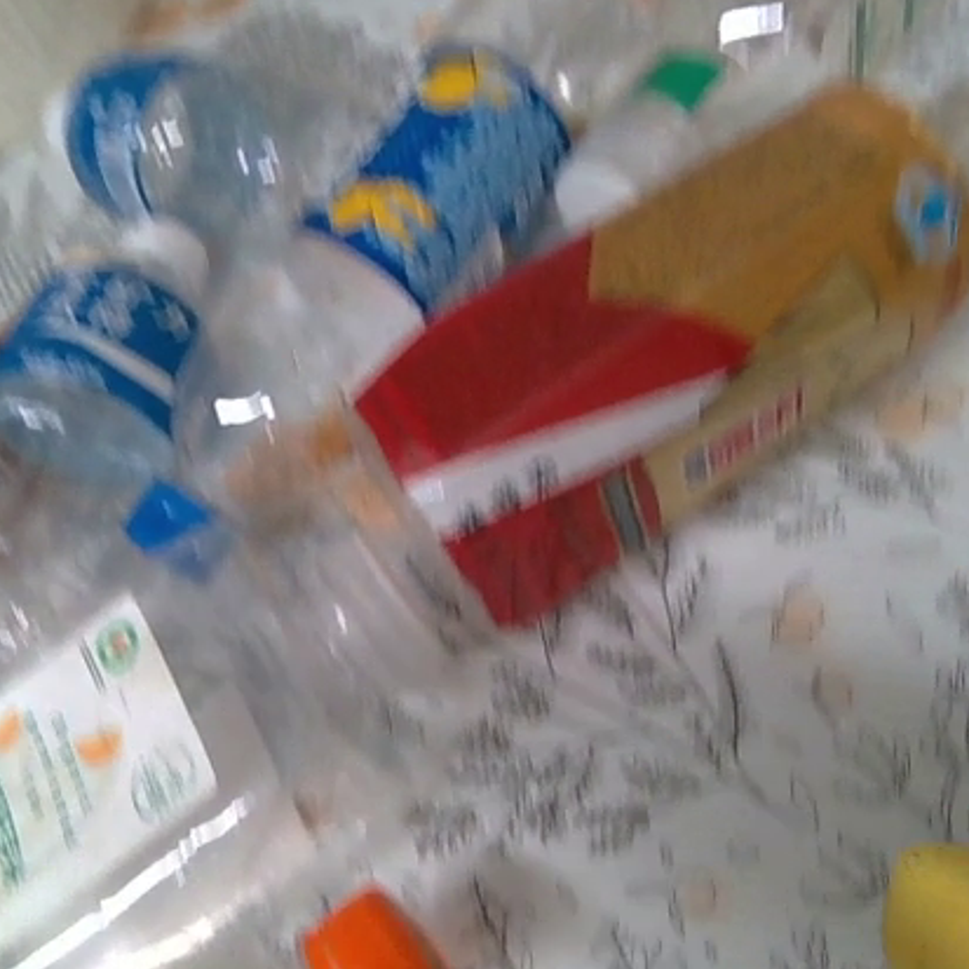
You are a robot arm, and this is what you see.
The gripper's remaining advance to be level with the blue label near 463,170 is 0.206 m.
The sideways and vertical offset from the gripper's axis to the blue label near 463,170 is 0.013 m right and 0.059 m up.
